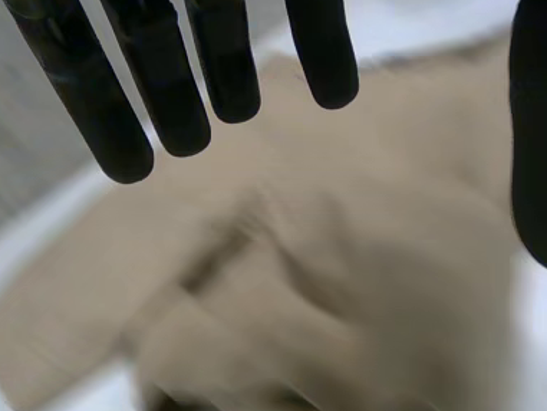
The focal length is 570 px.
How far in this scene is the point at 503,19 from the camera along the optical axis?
52.7 cm

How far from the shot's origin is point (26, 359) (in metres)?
0.375

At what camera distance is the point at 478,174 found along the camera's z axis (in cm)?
34.2

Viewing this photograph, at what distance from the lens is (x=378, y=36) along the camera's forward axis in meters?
0.649

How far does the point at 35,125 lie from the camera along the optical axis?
0.730 meters

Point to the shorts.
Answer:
[318,316]

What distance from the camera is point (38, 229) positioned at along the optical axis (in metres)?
0.655

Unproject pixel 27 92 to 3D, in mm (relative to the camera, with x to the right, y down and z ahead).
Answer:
(-305, -140, 721)

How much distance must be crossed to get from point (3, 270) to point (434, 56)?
0.475 meters

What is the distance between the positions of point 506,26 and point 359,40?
0.650 ft

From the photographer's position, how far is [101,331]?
14.37 inches

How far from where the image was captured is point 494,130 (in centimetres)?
37.6

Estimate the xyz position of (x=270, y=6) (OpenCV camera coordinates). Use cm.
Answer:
(-0.4, -32.4, 92.8)
